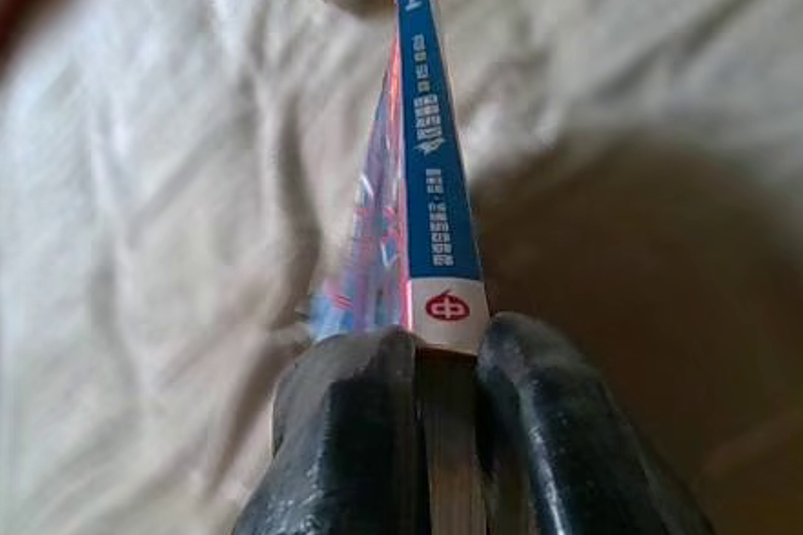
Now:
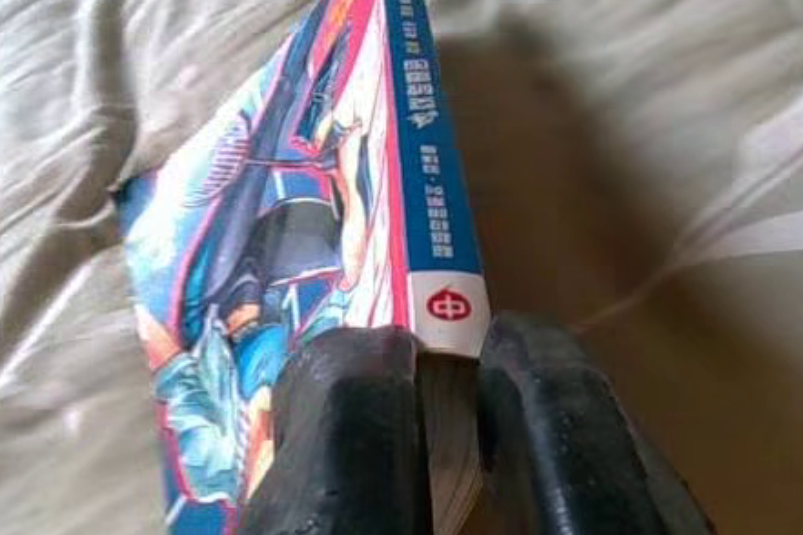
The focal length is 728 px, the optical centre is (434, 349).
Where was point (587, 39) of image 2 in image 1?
[763, 114]
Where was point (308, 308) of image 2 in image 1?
hidden
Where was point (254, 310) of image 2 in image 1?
hidden
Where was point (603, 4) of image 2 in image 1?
[777, 78]
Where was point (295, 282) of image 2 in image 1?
hidden
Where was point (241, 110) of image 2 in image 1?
hidden
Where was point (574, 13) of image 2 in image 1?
[745, 90]
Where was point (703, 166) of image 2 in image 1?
out of view
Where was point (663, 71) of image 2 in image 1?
out of view
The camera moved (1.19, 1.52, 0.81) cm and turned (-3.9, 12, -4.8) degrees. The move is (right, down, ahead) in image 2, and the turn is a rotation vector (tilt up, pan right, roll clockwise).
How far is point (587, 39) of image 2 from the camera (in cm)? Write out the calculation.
Match in image 1: (763, 114)
Lens distortion: small
Without the rotation = (763, 114) rotated by (3.9, -12, 4.8) degrees = (617, 98)
Shift in y = 98 - 39 = 59 px
Pixels from centre = 98 - 349 = -251 px
Depth = (focal length * move down - pixels from centre * move ahead) / shift = (728 * 1.52 - (-251) * 0.81) / 59 = (1106.56 - (-203.31)) / 59 = 1309.87 / 59 = 22.2 cm
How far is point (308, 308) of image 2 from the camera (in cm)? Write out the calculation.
Match in image 1: hidden, so can't triangulate
Depth by eye ≈ 18.1 cm
